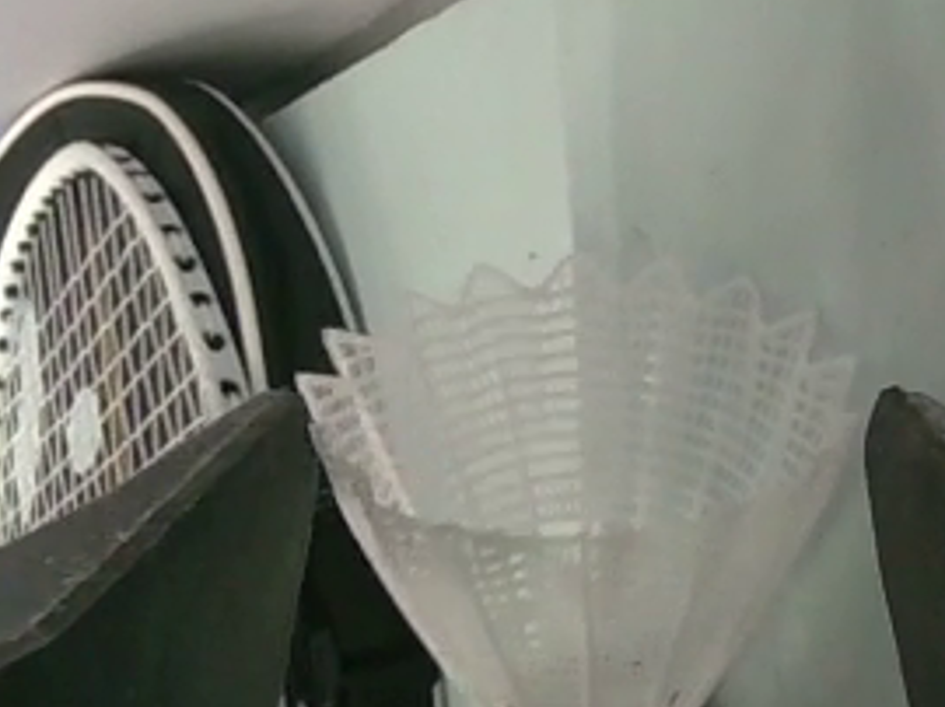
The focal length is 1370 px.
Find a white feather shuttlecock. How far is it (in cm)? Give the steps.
Pixel: (589, 460)
Edges: (406, 616), (813, 325)
Size in pixels = sqrt((813 - 406)^2 + (616 - 325)^2) = 500 px
True size: about 5.9 cm
Depth = focal length * true size / size in pixels = 1370 * 5.9 / 500 = 16.2 cm
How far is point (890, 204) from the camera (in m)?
0.159
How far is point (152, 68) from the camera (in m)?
0.323
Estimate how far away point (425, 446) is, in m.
0.166
